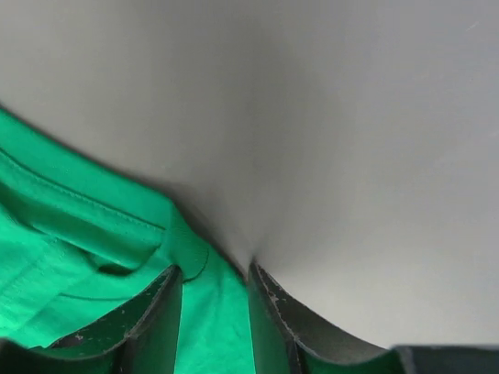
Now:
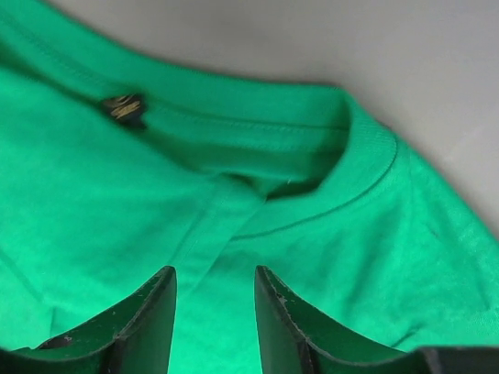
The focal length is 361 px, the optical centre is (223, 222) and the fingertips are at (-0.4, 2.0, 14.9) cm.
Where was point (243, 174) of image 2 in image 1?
[77, 243]
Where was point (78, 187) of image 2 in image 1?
out of view
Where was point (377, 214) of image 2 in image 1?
[191, 307]
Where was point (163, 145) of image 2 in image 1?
[0, 193]
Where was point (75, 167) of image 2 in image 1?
out of view
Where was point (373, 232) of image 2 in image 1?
[186, 321]
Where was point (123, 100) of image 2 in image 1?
out of view
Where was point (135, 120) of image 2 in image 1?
out of view
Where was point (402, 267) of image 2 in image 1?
[208, 355]
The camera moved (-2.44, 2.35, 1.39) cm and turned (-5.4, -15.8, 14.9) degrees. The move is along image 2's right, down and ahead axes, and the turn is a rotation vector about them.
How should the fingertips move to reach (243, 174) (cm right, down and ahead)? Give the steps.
Same point in image 1: (77, 243)
Lens distortion: small
Corrected for the turn = (77, 243) rotated by (5.4, 15.8, -14.9) degrees = (188, 231)
Parallax in y = 231 - 174 = 57 px
Pixels from centre = 231 - 222 = 9 px
Depth = (focal length * move down - pixels from centre * move ahead) / parallax = (361 * 2.35 - 9 * 1.39) / 57 = (848.35 - 12.51) / 57 = 835.84 / 57 = 14.7 cm
Right of the camera = (x - centre x) * depth / focal length = (243 - 223) * 14.7 / 361 = 0.8 cm
Down from the camera = (y - centre y) * depth / focal length = (174 - 222) * 14.7 / 361 = -2.0 cm
Offset = (right, down, depth) - fingertips = (0.8, -2.0, 14.7) - (-0.4, 2.0, 14.9) = (1.2, -4.0, -0.2) cm
Between the fingers? no
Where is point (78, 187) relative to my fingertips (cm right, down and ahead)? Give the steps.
Same point in image 1: out of view, so can't triangulate
Depth ≈ 17.7 cm
Right of the camera = (x - centre x) * depth / focal length = (78 - 223) * 17.7 / 361 = -7.1 cm
Down from the camera = (y - centre y) * depth / focal length = (187 - 222) * 17.7 / 361 = -1.7 cm
Offset = (right, down, depth) - fingertips = (-7.1, -1.7, 17.7) - (-0.4, 2.0, 14.9) = (-6.7, -3.7, 2.8) cm
Between the fingers? no
